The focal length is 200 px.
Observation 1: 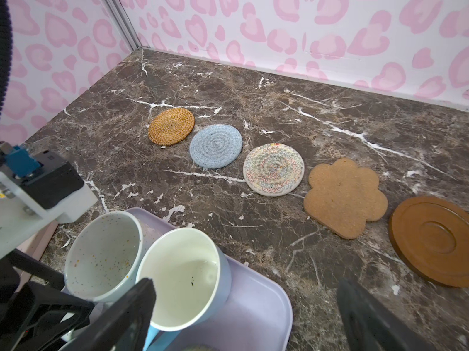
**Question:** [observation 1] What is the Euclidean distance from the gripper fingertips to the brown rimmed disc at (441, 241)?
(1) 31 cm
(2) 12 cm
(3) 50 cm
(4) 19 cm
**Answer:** (1) 31 cm

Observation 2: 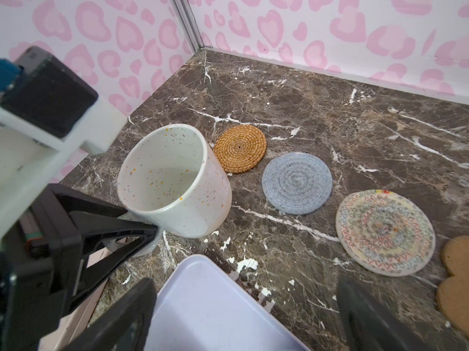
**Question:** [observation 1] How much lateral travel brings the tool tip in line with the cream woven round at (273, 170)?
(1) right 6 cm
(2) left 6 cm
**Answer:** (1) right 6 cm

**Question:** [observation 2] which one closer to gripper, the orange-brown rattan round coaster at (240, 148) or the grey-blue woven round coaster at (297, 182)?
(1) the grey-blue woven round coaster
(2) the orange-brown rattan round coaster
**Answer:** (1) the grey-blue woven round coaster

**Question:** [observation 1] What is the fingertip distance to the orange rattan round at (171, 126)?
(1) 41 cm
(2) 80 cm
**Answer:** (1) 41 cm

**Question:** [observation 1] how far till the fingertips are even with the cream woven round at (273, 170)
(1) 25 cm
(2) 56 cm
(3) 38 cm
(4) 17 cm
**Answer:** (1) 25 cm

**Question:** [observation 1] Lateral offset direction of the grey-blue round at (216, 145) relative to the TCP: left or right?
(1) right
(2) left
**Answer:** (2) left

